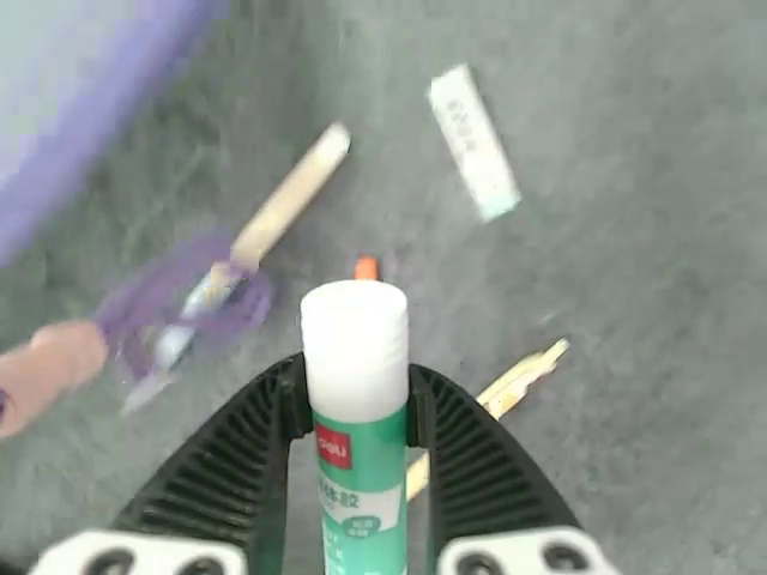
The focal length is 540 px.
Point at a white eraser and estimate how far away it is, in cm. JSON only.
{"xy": [453, 95], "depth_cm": 24.0}
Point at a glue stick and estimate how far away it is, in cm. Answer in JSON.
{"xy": [352, 478], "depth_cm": 11.9}
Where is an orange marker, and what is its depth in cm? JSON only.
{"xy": [366, 270], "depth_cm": 24.6}
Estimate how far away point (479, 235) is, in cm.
25.0
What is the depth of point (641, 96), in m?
0.248
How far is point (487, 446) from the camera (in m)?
0.100
